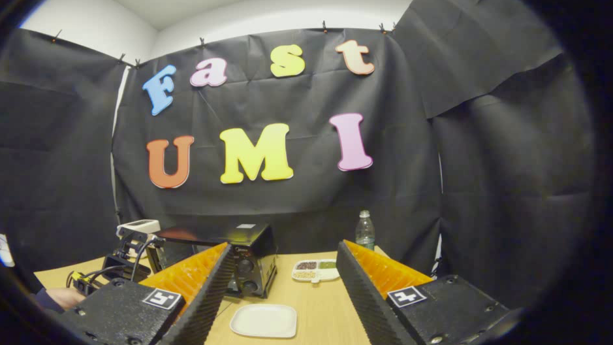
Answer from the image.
What depth does the camera see the plate near column 264, row 320 at?
=> Roughly 353 mm.
Is the oven near column 253, row 267 nearer than 300 mm to the camera or not?
=> No.
Estimate the distance from the camera to the spot at pixel column 185, row 276.
=> Roughly 92 mm.
